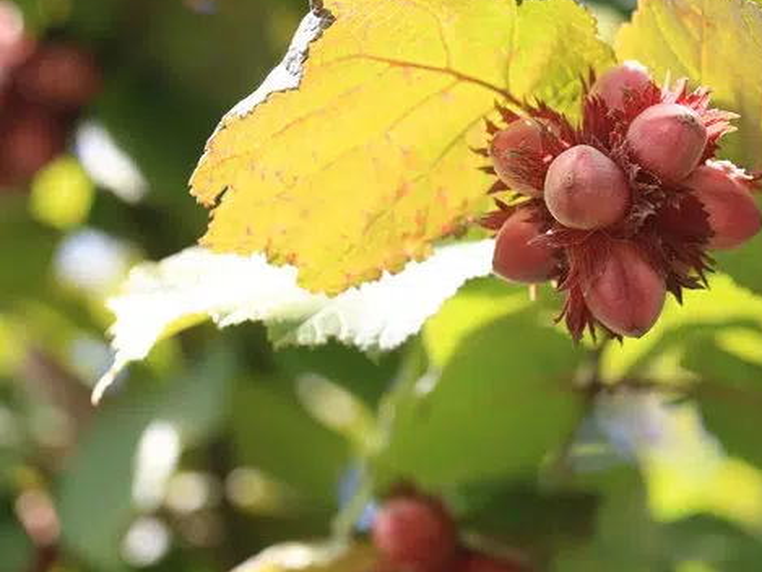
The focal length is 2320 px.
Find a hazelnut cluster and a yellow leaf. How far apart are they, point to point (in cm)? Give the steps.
Hazelnut cluster: pixel (616, 199), depth: about 40.1 cm
Yellow leaf: pixel (384, 119), depth: about 42.4 cm
Gap in the image plane: about 4.5 cm
Depth gap = 42.4 - 40.1 = 2.3 cm
Distance = sqrt(gap in the image plane^2 + depth gap^2) = sqrt(4.5^2 + 2.3^2) = 5.1 cm
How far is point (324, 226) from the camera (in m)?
0.427
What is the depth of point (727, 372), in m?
0.530
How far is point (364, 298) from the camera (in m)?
0.443
